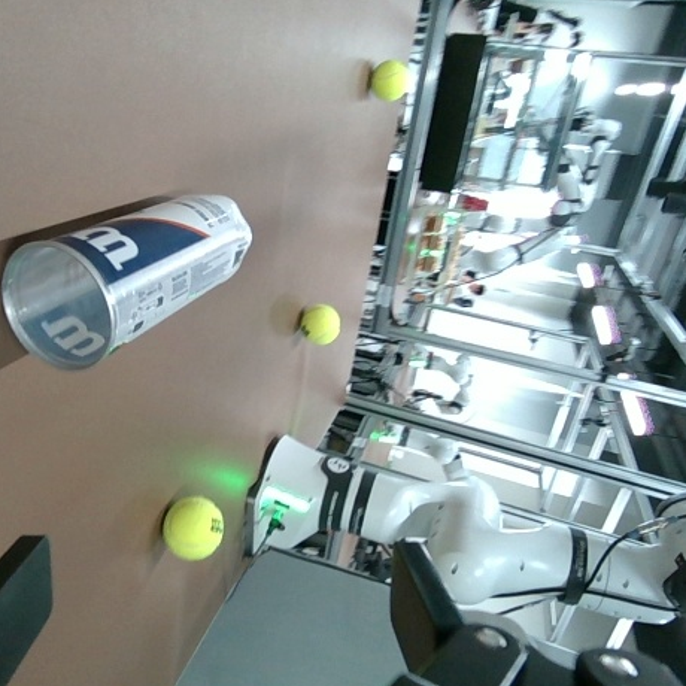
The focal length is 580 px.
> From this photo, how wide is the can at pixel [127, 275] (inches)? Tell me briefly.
Maybe 2.9 inches.
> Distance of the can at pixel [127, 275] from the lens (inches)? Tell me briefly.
13.3 inches, roughly.
